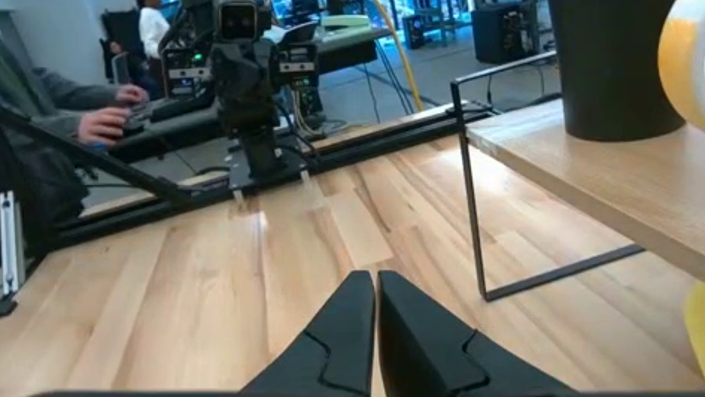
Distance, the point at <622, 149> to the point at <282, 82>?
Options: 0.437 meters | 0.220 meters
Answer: 0.437 meters
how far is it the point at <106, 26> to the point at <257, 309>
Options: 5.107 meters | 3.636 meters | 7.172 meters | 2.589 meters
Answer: 5.107 meters
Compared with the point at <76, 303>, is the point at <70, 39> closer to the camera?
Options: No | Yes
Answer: No
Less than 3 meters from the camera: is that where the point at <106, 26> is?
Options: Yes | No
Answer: No
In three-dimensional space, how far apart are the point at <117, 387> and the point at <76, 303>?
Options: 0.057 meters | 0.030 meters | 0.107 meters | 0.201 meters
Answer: 0.201 meters
